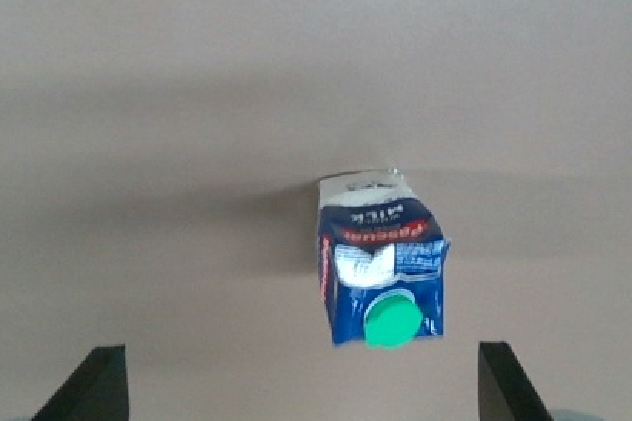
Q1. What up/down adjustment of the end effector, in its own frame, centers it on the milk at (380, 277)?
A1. 3.8 centimeters down

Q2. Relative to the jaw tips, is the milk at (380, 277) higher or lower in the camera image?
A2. higher

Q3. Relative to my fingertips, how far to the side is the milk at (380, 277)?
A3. 3.4 centimeters to the right

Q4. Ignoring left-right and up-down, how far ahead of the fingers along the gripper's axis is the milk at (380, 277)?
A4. 16.4 centimeters

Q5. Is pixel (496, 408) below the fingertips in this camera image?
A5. yes

